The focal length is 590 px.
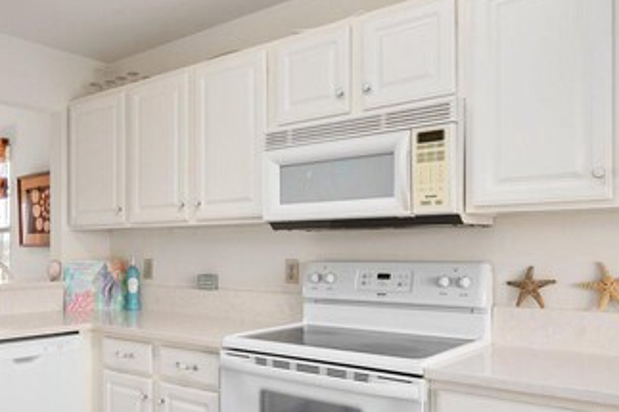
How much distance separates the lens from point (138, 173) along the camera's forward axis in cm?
298

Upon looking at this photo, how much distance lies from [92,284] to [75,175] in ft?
2.13

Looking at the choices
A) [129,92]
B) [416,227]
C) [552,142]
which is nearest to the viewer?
[552,142]

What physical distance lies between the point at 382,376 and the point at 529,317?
0.68 meters

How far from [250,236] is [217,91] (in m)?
0.74

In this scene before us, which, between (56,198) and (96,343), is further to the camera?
(56,198)

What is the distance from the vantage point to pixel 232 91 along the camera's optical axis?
2643 millimetres

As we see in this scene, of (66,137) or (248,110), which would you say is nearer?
(248,110)

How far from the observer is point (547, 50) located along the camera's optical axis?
6.55ft

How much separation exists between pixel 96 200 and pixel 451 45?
79.4 inches

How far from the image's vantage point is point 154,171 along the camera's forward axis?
2917 millimetres

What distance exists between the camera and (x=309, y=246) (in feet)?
9.08

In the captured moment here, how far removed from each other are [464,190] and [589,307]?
1.87ft

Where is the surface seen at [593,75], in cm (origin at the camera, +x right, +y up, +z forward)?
(81, 37, 193)

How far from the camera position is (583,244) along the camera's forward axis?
2166 millimetres

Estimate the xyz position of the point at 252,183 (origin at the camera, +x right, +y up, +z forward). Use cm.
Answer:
(-26, 10, 257)

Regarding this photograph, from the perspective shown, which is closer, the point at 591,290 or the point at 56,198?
the point at 591,290

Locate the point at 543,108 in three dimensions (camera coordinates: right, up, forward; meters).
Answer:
(0.70, 0.29, 1.99)

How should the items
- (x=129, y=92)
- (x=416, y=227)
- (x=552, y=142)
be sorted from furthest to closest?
(x=129, y=92), (x=416, y=227), (x=552, y=142)

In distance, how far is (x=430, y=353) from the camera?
194 cm

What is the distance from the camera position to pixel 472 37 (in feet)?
6.89

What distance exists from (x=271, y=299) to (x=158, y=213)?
2.35 ft

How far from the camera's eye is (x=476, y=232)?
235 centimetres
